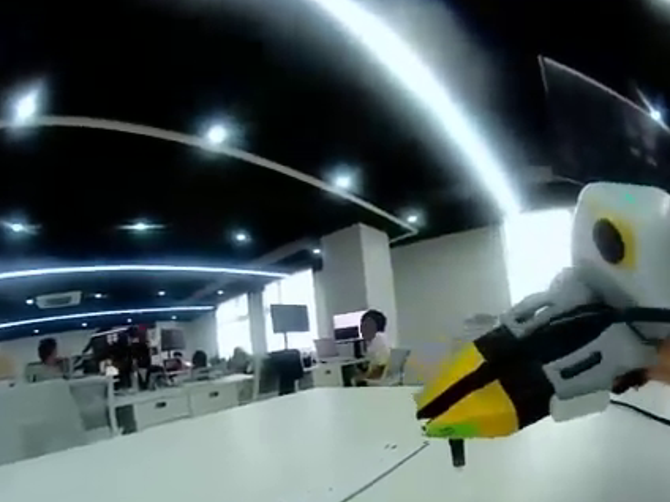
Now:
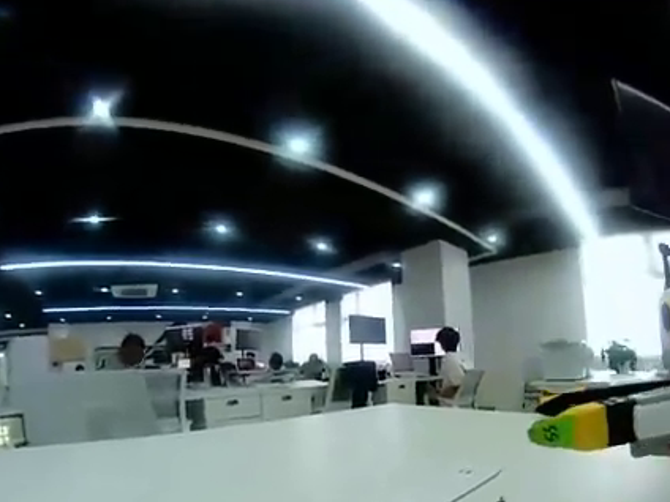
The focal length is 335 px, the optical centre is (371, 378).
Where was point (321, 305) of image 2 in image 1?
[243, 298]
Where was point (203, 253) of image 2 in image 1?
[125, 254]
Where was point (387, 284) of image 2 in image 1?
[308, 272]
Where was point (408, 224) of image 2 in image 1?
[327, 210]
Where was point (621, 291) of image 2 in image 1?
[546, 264]
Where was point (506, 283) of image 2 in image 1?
[428, 262]
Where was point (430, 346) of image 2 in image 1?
[354, 330]
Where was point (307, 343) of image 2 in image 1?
[231, 337]
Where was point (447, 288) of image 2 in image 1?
[369, 271]
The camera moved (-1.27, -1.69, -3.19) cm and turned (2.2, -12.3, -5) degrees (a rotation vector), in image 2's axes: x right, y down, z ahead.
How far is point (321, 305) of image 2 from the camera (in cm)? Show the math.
In image 1: (243, 298)
Lens distortion: too large to triangulate
Depth ≈ 625.3 cm
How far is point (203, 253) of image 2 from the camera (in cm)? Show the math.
In image 1: (125, 254)
Lens distortion: too large to triangulate
Depth ≈ 429.0 cm
